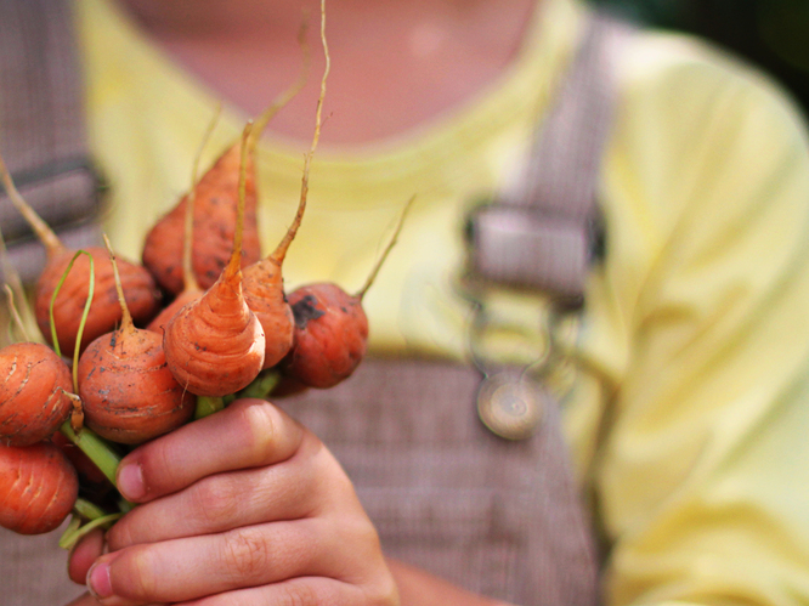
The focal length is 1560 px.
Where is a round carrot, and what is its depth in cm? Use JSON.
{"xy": [219, 327], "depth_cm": 30.4}
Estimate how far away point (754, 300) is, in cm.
44.1
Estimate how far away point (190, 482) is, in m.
0.33
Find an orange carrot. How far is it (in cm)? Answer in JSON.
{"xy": [271, 266], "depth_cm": 32.5}
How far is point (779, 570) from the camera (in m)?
0.42
